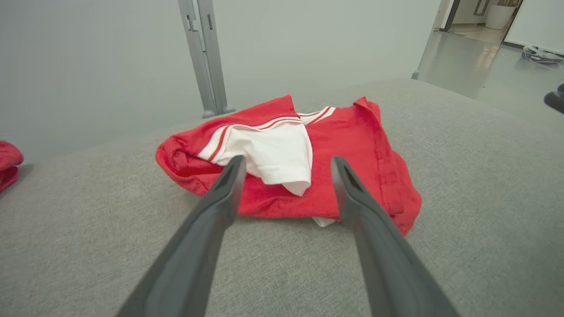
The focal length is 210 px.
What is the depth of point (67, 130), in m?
0.530
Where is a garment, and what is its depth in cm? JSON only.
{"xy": [288, 142], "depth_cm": 22.9}
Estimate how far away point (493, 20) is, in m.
3.236
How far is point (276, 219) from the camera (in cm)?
21.0
